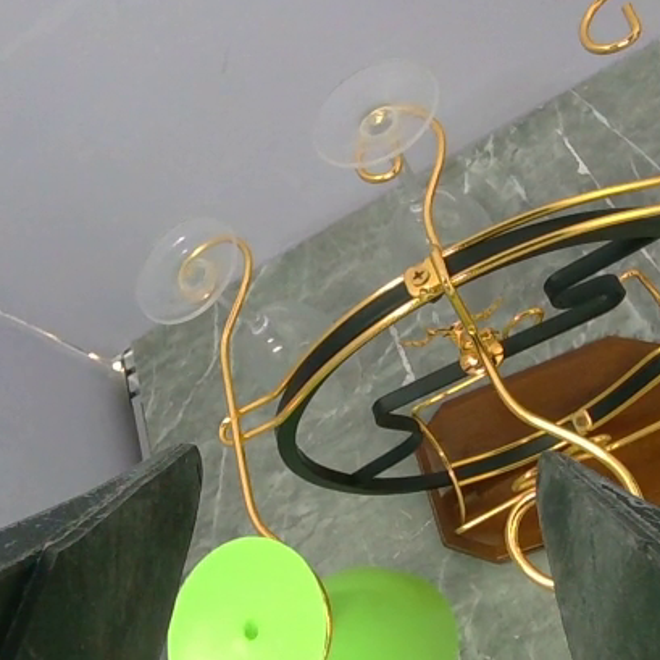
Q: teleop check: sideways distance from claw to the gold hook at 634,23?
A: Right by 118 mm.
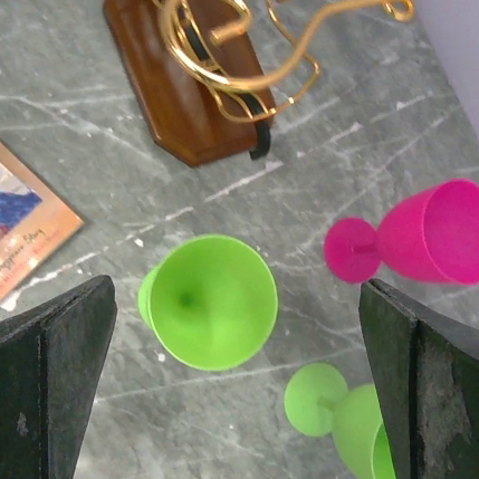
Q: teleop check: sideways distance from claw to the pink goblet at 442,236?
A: Right by 175 mm.
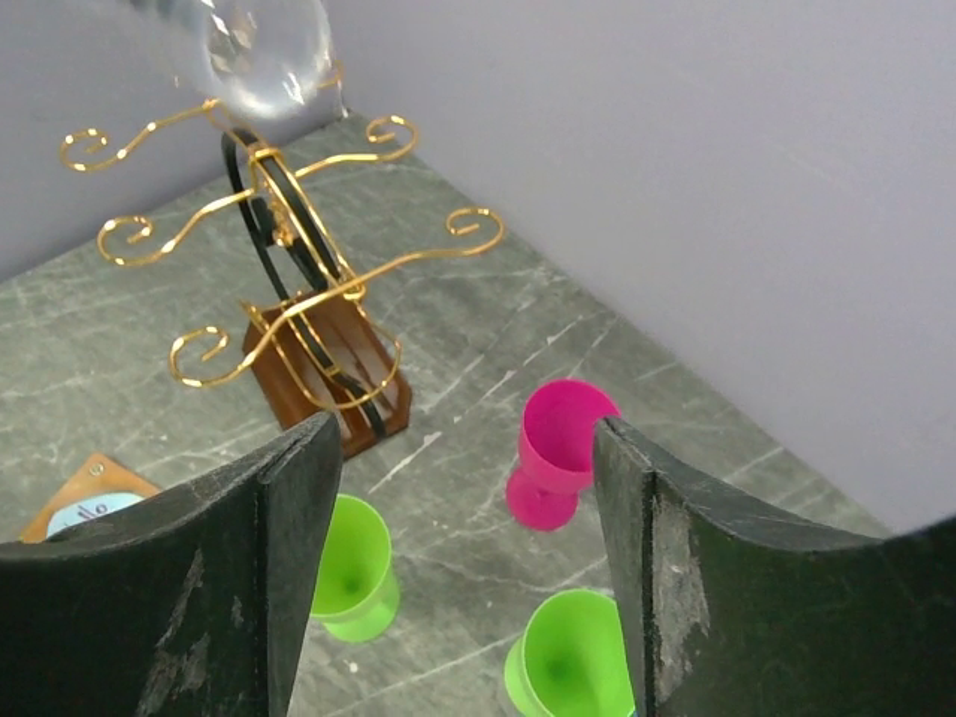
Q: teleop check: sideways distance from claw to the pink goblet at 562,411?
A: Right by 67 mm.
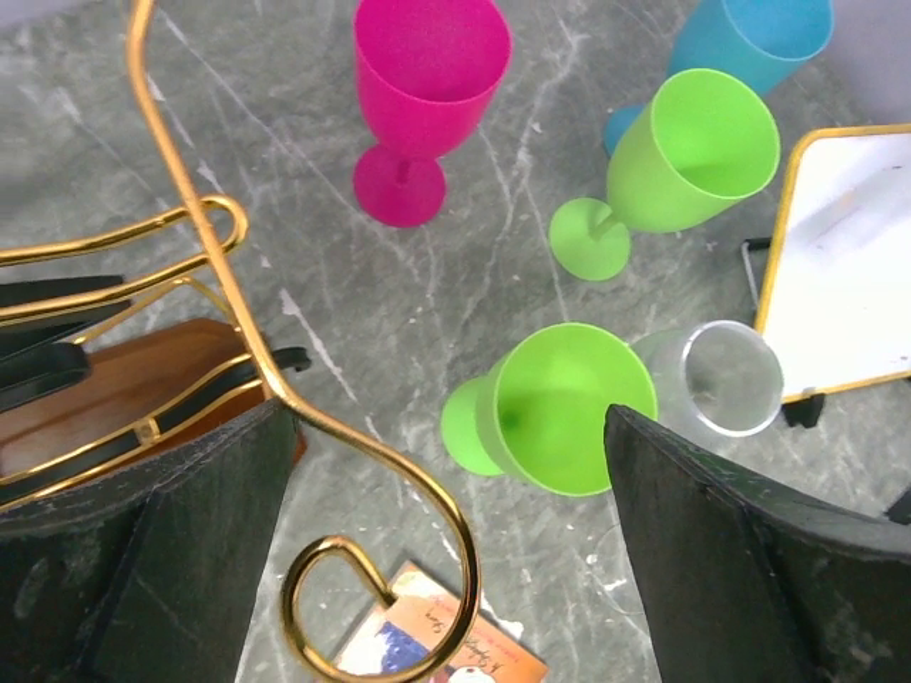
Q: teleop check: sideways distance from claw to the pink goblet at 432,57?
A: Left by 19 mm.
